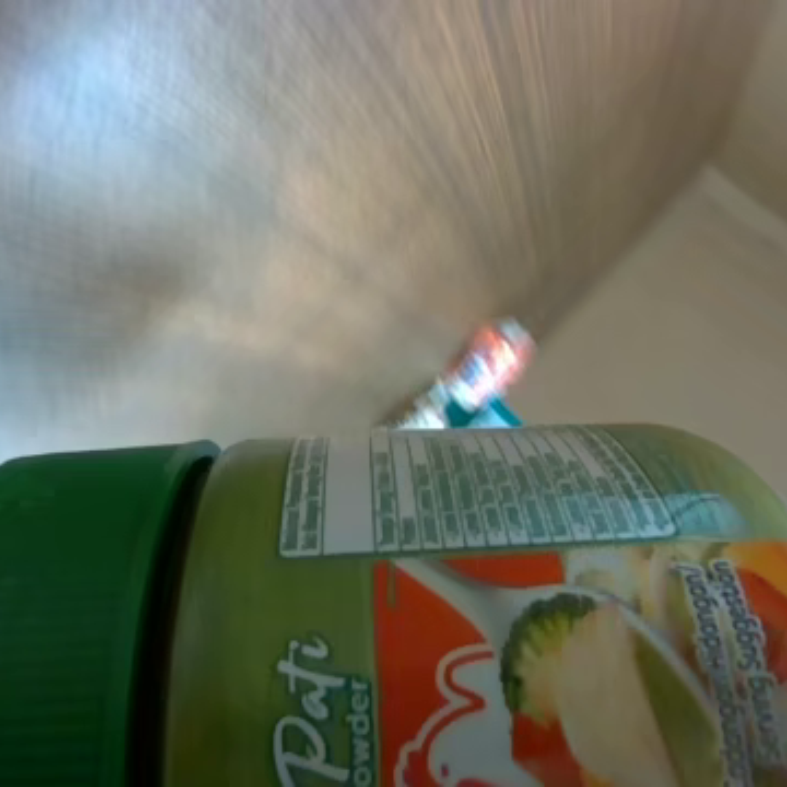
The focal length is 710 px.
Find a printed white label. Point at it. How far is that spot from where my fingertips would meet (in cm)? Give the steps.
Where the fingertips would meet: pixel (398, 646), depth ≈ 9.5 cm
Printed white label: pixel (396, 492), depth ≈ 7.5 cm
Forward = object depth - fingertip depth = 7.5 - 9.5 = -2.0 cm
Right of the fingertips ≈ 0.0 cm
Down from the fingertips ≈ -2.3 cm
Distance = √(forward² + right² + down²) = √((-2.0)² + 0.0² + (-2.3)²) = 3.0 cm
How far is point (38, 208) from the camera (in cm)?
16.0
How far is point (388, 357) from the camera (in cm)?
42.1
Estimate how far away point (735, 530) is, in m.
0.071
